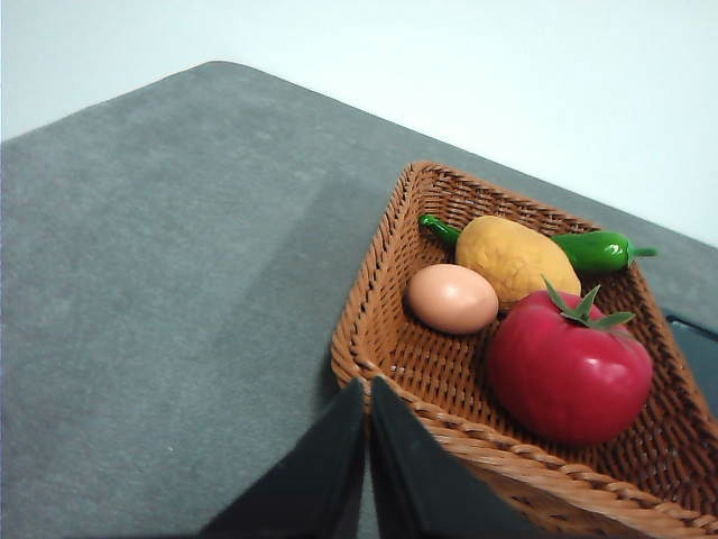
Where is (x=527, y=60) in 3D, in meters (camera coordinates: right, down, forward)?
(0.200, -0.262, 0.638)

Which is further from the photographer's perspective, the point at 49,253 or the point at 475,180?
the point at 475,180

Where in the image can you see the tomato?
[567,370]

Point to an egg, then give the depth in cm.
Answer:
[453,297], 31.4 cm

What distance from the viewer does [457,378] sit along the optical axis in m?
0.306

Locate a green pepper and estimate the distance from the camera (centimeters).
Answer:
(595, 250), 39.2 centimeters

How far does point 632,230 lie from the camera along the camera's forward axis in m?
0.664

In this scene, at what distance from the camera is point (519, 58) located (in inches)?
25.13

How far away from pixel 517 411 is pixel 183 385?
17.3cm

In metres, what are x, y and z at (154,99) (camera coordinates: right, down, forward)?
(-0.211, -0.169, 0.507)

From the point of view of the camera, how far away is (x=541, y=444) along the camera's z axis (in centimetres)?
28.4

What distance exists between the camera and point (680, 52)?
0.612m

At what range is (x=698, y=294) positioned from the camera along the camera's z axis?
1.854 ft

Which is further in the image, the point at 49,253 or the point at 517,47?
the point at 517,47

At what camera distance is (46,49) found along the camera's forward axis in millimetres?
676

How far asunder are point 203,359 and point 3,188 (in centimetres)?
18.5

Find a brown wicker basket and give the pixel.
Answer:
[387,264]

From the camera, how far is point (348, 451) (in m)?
0.091

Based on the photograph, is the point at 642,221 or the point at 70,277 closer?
the point at 70,277

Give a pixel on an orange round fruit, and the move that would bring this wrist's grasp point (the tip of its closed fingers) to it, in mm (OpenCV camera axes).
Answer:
(516, 259), offset (99, -36, 220)

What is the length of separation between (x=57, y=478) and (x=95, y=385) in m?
0.047

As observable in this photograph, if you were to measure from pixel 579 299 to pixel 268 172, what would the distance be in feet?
0.952
